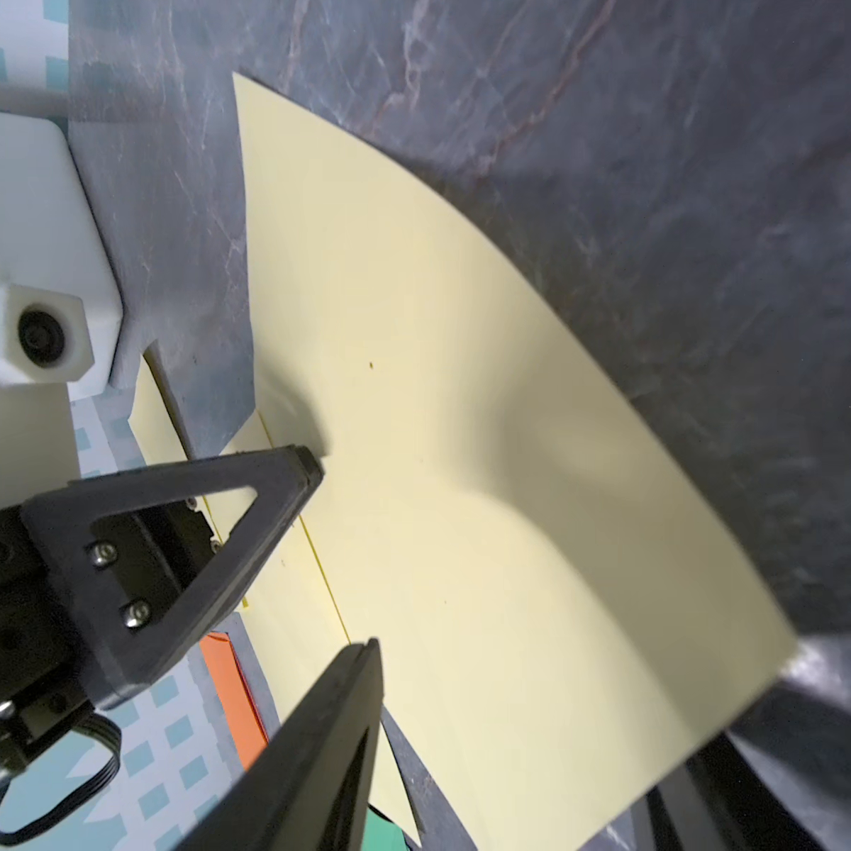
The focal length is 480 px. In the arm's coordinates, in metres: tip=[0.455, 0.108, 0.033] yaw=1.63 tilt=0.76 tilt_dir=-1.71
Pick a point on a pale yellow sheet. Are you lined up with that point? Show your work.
Pale yellow sheet: at (563, 601)
Going straight down, the gripper lands at: (562, 621)
Error right in the picture ≈ 0.000 m
Error up in the picture ≈ 0.006 m
Picture right, in the arm's axes = (cos(yaw), sin(yaw)) = (cos(1.63), sin(1.63)) = (-0.059, 0.998)
Picture up, in the arm's axes = (-sin(yaw), cos(yaw)) = (-0.998, -0.059)
Move = error right × picture right + error up × picture up = 0.000 × (-0.059, 0.998) + 0.006 × (-0.998, -0.059) = (-0.006, 0.000) m
Target = tip + move = (0.455, 0.108) + (-0.006, 0.000) = (0.449, 0.108) m
Distance to move = √((-0.006)² + 0.000²) = 0.006 m
Lined up (within 0.02 m)? 0.006 < 0.02, so yes
